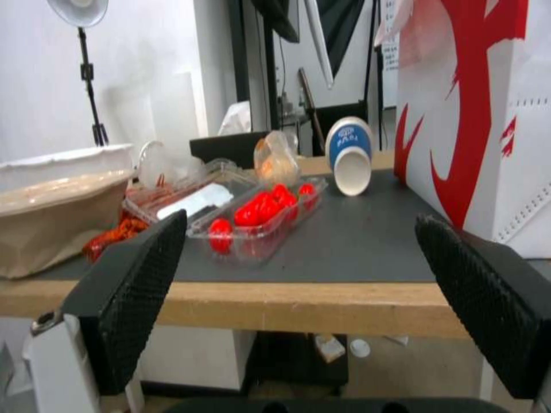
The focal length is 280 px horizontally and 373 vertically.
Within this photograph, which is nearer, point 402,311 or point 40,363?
point 40,363

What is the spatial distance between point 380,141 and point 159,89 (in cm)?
213.2

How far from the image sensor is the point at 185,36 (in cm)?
86.5

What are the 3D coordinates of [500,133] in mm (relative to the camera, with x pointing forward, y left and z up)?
(213, -173, 42)

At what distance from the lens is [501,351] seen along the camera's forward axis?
7.8 centimetres

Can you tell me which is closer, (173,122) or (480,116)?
(480,116)

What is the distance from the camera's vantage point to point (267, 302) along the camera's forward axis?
230mm

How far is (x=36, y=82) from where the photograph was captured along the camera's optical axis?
1.021 m

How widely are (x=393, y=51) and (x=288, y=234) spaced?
238.7 centimetres

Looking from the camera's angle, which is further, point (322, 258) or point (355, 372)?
point (355, 372)

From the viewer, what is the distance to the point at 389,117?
8.379ft

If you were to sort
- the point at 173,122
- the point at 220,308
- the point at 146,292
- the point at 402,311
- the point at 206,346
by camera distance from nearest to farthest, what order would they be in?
the point at 146,292 < the point at 402,311 < the point at 220,308 < the point at 173,122 < the point at 206,346

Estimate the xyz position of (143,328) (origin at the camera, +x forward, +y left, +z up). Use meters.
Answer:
(0.090, 0.043, -0.030)

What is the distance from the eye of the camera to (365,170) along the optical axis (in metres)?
0.441

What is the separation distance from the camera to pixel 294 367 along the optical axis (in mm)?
1161

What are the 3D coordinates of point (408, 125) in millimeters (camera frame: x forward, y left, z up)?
(404, -193, 89)

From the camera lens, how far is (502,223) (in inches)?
8.87

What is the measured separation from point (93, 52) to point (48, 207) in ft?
2.739

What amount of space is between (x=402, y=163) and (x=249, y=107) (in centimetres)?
49.4

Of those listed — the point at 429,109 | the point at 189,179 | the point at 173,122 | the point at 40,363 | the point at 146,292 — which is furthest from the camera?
the point at 173,122

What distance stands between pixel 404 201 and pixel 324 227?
5.24 inches

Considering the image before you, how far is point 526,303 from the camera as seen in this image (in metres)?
0.070

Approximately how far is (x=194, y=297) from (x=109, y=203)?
205 millimetres
